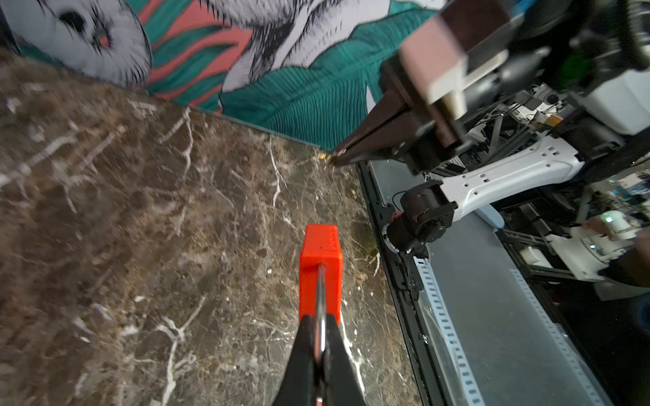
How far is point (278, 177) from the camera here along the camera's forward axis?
471mm

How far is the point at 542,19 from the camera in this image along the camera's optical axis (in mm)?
161

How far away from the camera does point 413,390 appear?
0.336 metres

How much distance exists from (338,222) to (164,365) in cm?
32.7

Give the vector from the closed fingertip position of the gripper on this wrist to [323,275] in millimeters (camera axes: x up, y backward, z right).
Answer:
(18, -5, 3)

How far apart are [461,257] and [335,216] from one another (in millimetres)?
358

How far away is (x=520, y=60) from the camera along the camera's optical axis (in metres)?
0.191

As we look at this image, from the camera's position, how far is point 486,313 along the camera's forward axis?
494mm

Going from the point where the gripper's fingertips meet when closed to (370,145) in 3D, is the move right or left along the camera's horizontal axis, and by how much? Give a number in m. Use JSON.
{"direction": "right", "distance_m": 0.047}

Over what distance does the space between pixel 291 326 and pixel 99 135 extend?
0.404m

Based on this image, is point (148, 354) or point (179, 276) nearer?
point (148, 354)

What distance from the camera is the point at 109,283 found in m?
0.259

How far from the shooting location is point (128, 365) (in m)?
0.229

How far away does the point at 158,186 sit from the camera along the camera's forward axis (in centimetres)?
35.0

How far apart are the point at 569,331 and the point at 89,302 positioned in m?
0.979

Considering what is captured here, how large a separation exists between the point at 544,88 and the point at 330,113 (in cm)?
42.7

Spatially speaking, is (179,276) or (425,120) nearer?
(425,120)

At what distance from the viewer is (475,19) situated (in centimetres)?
10.9

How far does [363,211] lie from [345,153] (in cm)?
32.8

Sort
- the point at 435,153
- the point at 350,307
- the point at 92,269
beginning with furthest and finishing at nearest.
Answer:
the point at 350,307 > the point at 92,269 > the point at 435,153

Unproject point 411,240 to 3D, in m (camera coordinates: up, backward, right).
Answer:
(-0.080, -0.442, 0.181)

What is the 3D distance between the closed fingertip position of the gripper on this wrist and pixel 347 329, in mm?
291

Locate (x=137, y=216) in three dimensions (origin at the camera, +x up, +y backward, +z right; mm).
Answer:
(-27, -314, -248)

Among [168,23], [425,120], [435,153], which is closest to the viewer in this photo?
[425,120]

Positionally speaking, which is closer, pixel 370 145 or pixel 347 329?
pixel 370 145

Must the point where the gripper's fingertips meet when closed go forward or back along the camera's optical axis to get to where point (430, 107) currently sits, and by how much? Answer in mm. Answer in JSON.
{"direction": "forward", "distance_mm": 96}

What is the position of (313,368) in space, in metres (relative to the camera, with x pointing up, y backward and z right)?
(-0.048, -0.067, -0.001)
